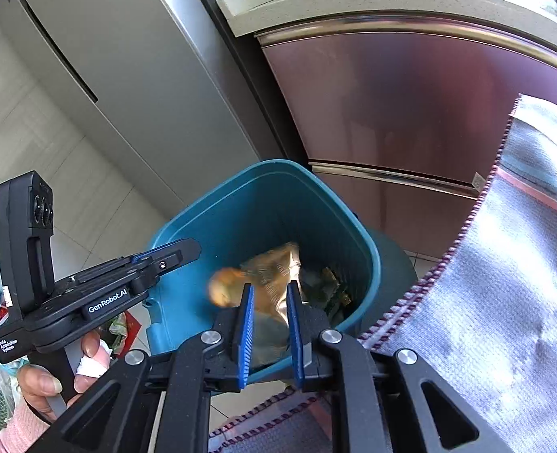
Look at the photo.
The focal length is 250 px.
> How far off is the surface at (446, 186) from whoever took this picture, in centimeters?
43 cm
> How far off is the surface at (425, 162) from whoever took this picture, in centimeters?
42 cm
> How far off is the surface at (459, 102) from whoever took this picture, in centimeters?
28 cm
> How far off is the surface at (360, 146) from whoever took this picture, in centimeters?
48 cm
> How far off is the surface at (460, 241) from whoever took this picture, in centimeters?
9 cm
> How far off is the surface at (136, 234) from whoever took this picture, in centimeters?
124 cm
